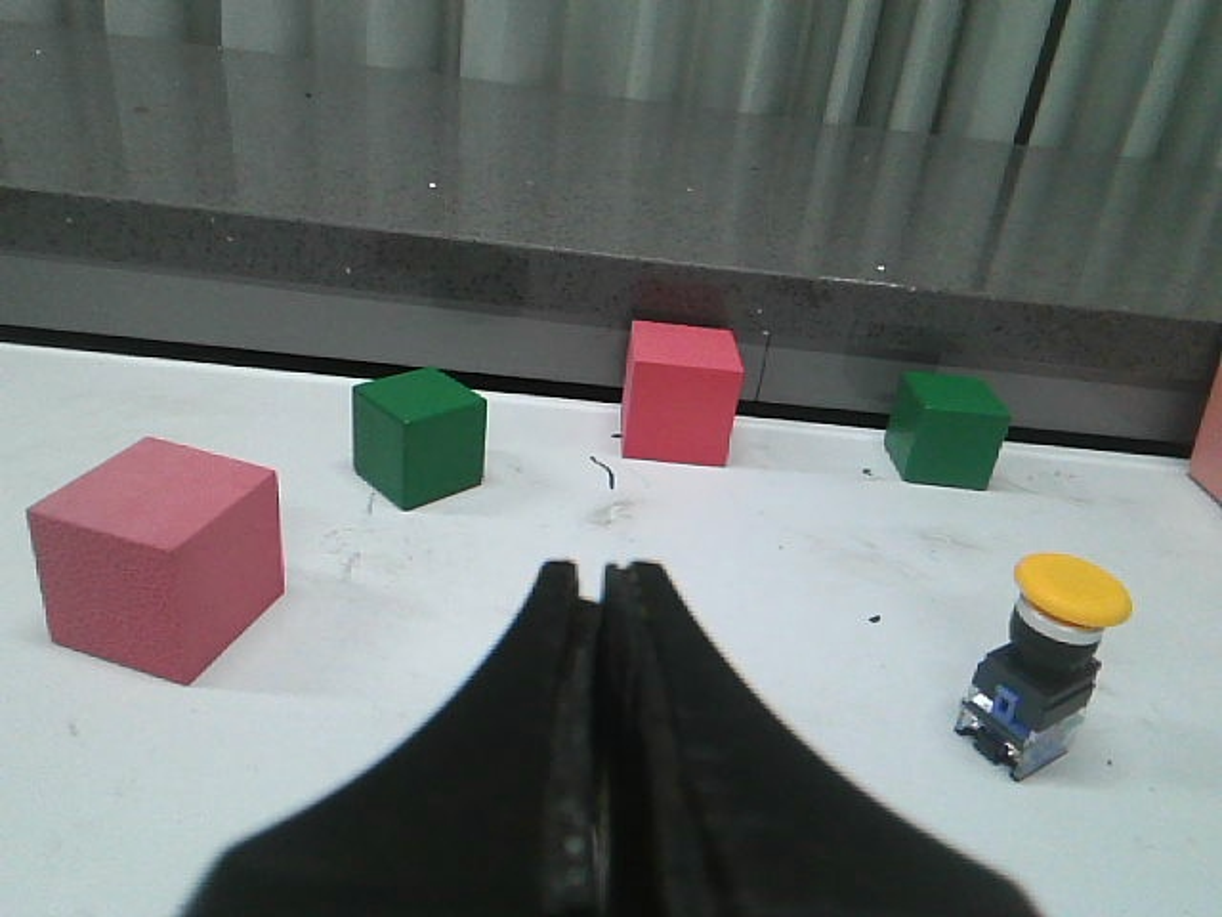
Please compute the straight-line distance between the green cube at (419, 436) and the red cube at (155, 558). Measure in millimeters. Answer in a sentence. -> I'd say 146 mm.
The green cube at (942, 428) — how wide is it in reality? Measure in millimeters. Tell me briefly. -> 63 mm or so.
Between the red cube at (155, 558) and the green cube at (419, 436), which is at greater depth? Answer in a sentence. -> That's the green cube.
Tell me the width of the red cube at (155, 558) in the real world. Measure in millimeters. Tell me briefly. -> 94 mm
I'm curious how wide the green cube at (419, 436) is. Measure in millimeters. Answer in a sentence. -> It's about 64 mm across.
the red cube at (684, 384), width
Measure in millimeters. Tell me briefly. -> Approximately 61 mm.
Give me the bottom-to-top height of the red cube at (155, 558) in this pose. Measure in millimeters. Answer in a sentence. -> Its top is 61 mm up.
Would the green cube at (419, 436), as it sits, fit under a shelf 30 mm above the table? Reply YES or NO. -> NO
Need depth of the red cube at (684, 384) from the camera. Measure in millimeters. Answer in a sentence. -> I'd say 505 mm.
